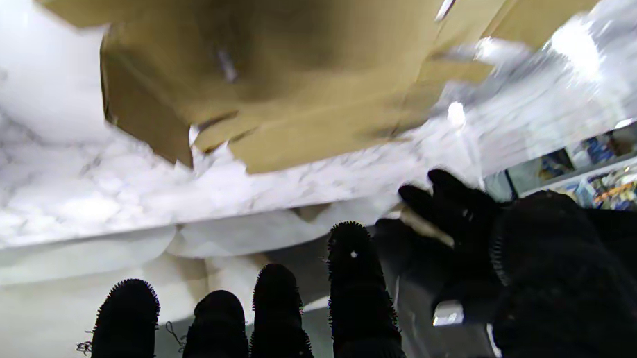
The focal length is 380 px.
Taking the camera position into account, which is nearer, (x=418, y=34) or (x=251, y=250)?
(x=418, y=34)

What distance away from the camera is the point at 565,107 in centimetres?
45.8

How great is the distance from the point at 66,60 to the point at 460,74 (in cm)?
23.5

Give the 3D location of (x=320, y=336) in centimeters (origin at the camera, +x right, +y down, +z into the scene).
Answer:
(0.3, 34.8, 84.9)

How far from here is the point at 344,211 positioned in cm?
109.6

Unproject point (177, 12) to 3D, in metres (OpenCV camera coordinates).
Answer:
(-0.051, -0.060, 0.132)

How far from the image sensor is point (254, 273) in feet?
2.695

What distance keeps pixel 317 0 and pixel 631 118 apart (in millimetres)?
730

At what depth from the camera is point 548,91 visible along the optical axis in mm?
380

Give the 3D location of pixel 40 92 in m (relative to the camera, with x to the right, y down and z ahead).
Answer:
(-0.120, -0.037, 0.152)

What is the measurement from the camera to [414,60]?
227 millimetres

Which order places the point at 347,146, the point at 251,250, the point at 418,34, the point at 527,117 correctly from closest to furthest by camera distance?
the point at 418,34
the point at 347,146
the point at 527,117
the point at 251,250

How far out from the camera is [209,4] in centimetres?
13.4

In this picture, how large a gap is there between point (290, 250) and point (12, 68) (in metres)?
0.807

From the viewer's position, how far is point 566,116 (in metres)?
0.509

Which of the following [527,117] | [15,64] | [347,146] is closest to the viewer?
[15,64]

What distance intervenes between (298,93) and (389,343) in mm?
155

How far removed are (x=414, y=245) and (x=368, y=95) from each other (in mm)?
107

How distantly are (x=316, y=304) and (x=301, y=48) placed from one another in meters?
0.780

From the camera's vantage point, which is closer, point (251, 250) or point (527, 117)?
point (527, 117)

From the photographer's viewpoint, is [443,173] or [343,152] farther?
[343,152]

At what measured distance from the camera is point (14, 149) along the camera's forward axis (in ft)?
0.619

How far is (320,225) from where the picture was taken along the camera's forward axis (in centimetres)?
101.5
